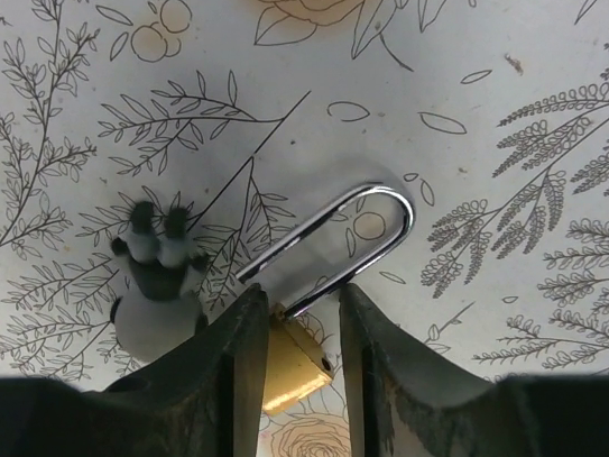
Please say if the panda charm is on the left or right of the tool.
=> left
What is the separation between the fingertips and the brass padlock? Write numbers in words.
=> two centimetres
